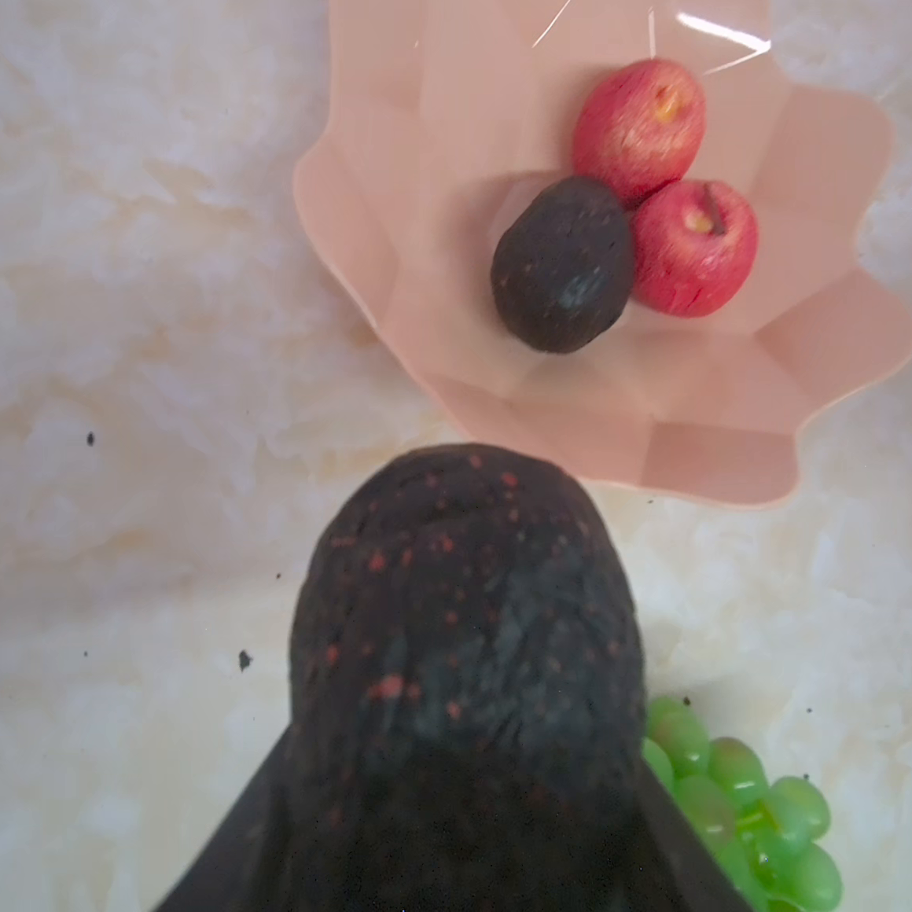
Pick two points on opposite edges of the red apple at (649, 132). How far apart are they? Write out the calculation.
Physical size ≈ 5.2 cm
Endpoints: (591, 93), (693, 162)
Size in the image = sqrt((693 - 591)^2 + (162 - 93)^2) = 123 px
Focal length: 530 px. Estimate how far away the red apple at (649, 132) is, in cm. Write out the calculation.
Depth = focal length * physical size / size in the image = 530 * 5.2 / 123 = 22.4 cm
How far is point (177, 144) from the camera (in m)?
0.232
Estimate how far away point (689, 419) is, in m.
0.221
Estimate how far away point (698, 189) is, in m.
0.221
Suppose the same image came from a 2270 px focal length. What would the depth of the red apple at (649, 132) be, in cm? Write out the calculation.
Depth = focal length * physical size / size in the image = 2270 * 5.2 / 123 = 96.0 cm
